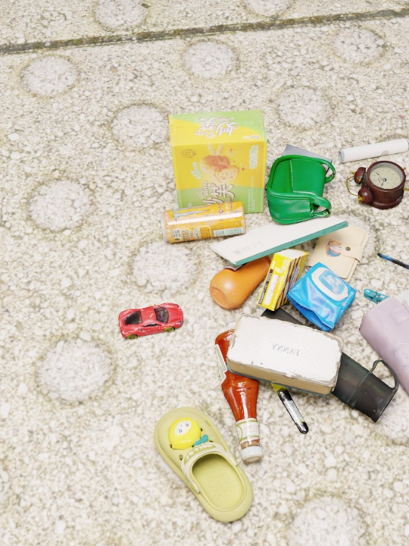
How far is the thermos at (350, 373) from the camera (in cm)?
111.1
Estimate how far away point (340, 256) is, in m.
1.236
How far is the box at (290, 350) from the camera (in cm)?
105.0
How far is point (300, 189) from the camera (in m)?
1.208
